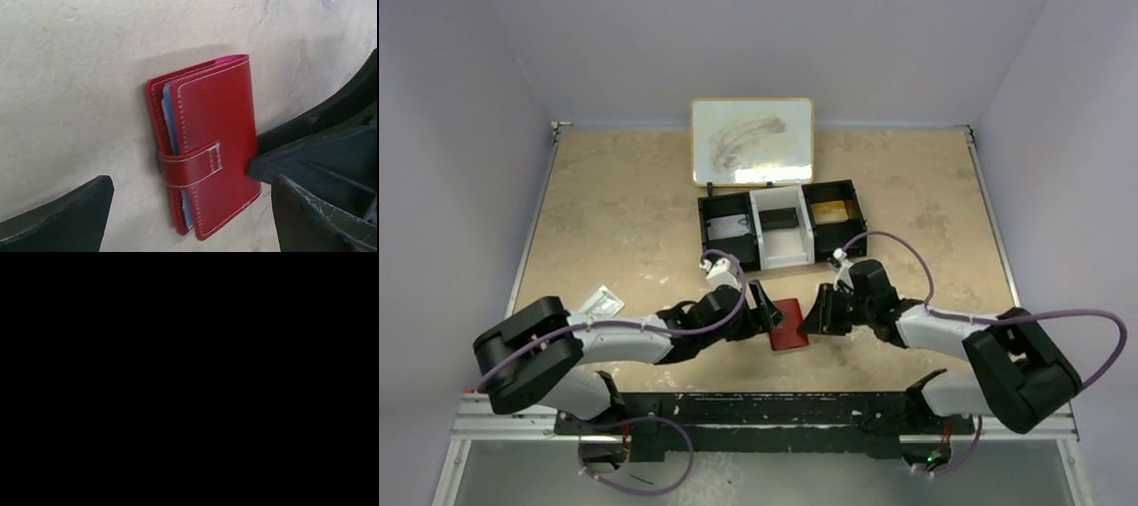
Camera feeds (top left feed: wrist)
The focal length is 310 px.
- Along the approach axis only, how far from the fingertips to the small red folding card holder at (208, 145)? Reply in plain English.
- Moving straight along its axis, the tool tip reaches the level of the small red folding card holder at (208, 145) after 1.4 in.
